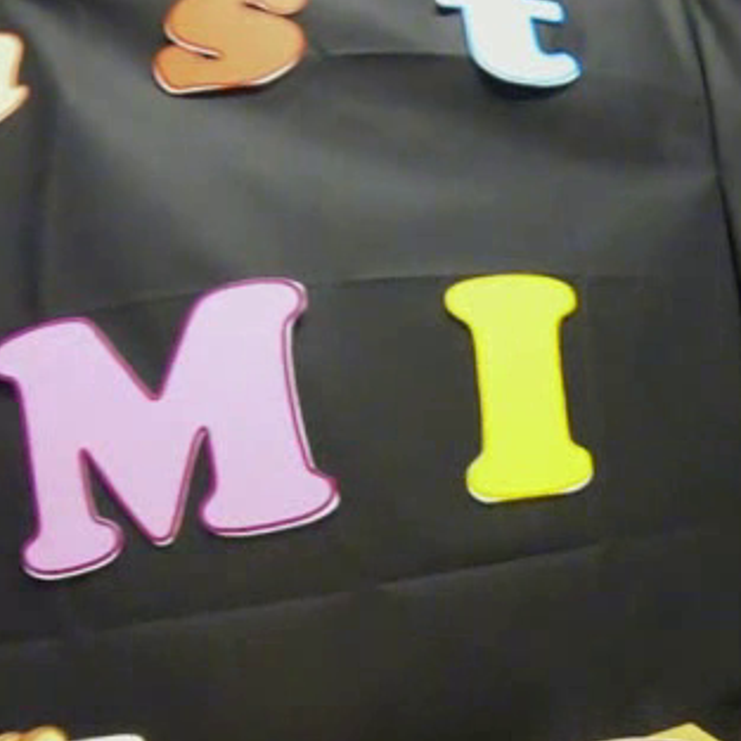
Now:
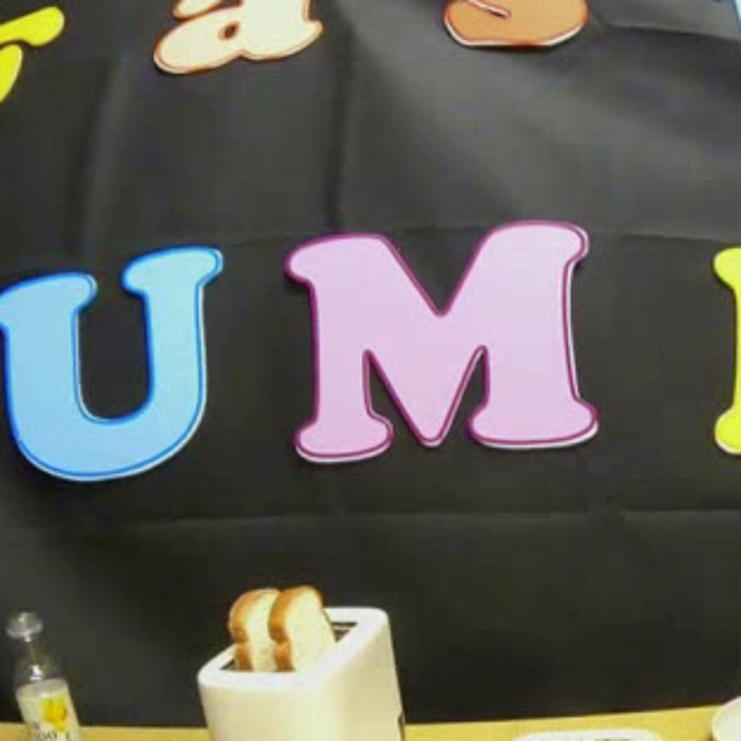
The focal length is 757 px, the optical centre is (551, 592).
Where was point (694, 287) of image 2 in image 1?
[426, 329]
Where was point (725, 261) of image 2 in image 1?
[457, 296]
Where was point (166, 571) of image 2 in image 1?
out of view
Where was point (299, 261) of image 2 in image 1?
[2, 358]
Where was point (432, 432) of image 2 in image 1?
[162, 529]
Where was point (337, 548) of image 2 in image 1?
[86, 667]
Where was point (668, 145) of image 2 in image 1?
[384, 179]
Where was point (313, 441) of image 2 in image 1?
[40, 557]
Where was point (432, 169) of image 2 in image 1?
[136, 236]
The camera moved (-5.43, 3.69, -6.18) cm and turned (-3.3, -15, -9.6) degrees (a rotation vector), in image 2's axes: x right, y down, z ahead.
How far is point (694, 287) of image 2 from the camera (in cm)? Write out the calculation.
In image 1: (426, 329)
Lens distortion: too large to triangulate
Depth by eye ~ 88.9 cm
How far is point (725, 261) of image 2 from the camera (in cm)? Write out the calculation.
In image 1: (457, 296)
Lens distortion: too large to triangulate
Depth by eye ~ 88.8 cm
